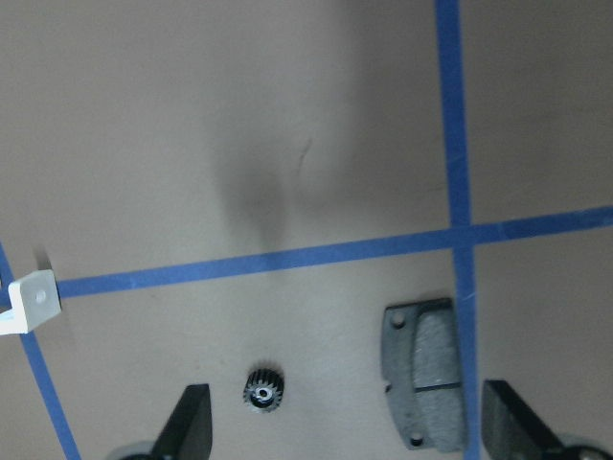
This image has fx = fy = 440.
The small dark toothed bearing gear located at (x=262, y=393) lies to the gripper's left.
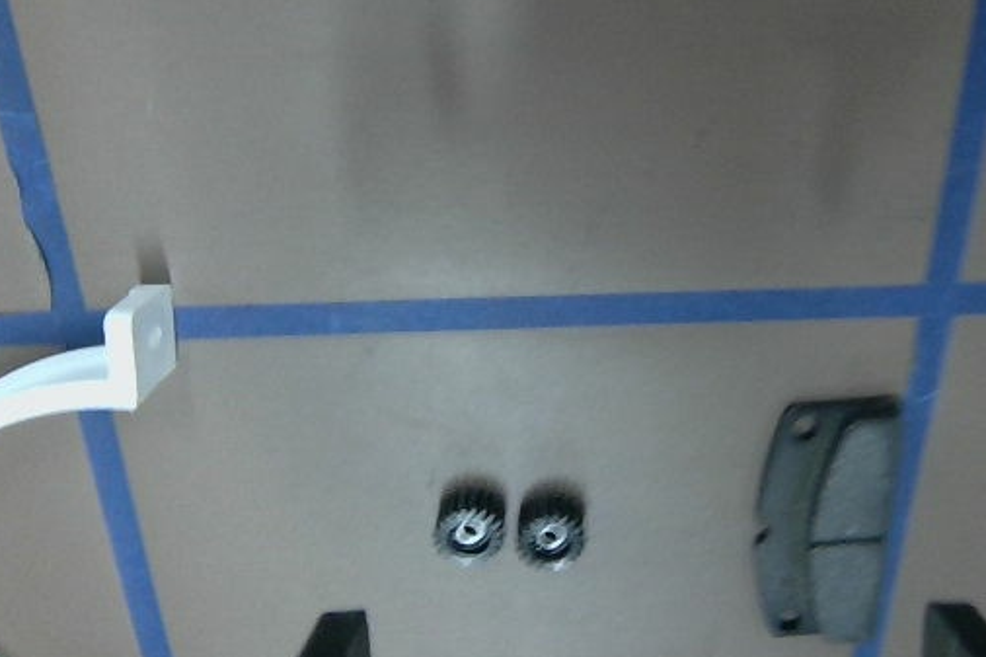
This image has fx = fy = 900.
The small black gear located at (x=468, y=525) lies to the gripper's left.
